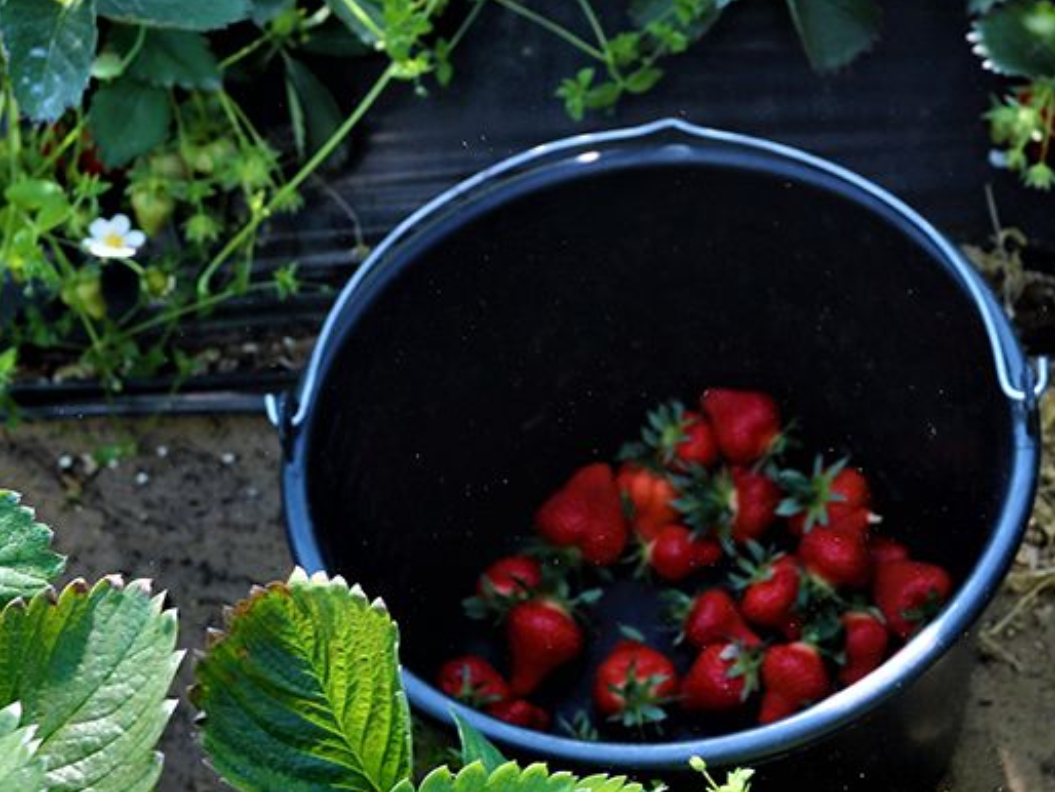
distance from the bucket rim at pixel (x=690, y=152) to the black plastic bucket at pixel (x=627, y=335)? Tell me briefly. Approximately 0.12m.
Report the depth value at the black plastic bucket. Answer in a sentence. The black plastic bucket sits about 1.27m away.
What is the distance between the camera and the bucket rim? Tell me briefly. 1.17m from the camera.
